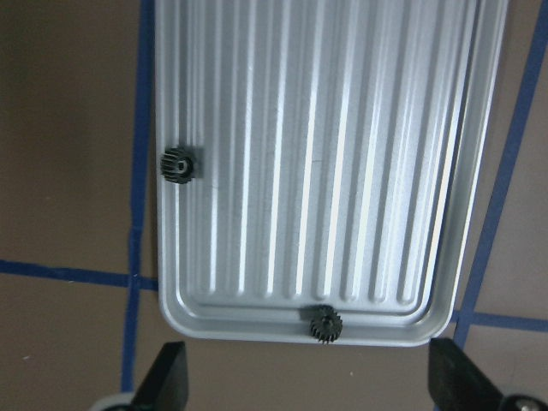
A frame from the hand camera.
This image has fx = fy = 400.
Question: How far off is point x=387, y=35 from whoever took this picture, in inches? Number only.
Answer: 9.5

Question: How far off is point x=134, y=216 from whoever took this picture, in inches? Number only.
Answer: 10.7

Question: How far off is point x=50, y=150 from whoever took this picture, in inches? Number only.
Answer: 10.3

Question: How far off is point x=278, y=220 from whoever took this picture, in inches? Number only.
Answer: 10.7

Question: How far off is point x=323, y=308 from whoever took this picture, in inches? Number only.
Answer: 11.0

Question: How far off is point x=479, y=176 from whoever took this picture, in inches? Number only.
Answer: 10.3

